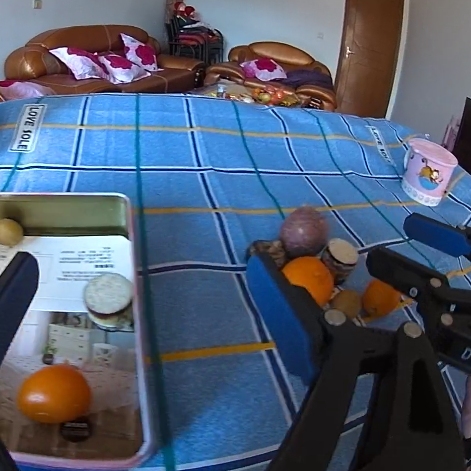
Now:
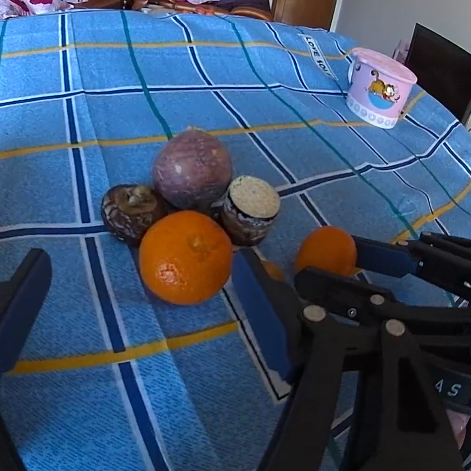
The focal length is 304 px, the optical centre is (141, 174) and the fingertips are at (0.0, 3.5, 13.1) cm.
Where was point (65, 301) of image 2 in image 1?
[228, 311]
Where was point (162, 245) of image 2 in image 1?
[297, 274]
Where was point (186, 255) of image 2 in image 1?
[312, 280]
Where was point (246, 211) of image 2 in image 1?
[339, 259]
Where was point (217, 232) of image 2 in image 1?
[325, 269]
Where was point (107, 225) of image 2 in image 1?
[253, 265]
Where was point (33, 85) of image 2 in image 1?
[170, 157]
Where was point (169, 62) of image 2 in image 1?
[272, 150]
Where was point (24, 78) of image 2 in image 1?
[162, 150]
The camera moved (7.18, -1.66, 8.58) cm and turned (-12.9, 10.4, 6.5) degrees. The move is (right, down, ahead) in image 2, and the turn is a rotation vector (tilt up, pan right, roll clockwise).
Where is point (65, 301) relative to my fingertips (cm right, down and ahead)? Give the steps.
In image 1: (228, 311)
Lens distortion: too large to triangulate
Depth ≈ 13.8 cm
Right of the camera ≈ -3.7 cm
Down from the camera ≈ 6.3 cm
From the fingertips = (right, down, depth) - fingertips = (-3.7, 6.3, 13.8) - (0.0, 3.5, 13.1) = (-3.7, 2.8, 0.7) cm
Is that point where the fingertips would close? no
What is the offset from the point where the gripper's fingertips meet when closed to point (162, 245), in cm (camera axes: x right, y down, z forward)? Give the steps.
In image 1: (297, 274)
Lens distortion: too large to triangulate
Depth ≈ 13.3 cm
Right of the camera = (x - centre x) · depth / focal length = (162 - 141) · 13.3 / 304 = 0.9 cm
Down from the camera = (y - centre y) · depth / focal length = (245 - 174) · 13.3 / 304 = 3.1 cm
From the fingertips = (right, down, depth) - fingertips = (0.9, 3.1, 13.3) - (0.0, 3.5, 13.1) = (0.9, -0.4, 0.2) cm
Is that point where the fingertips would close? yes
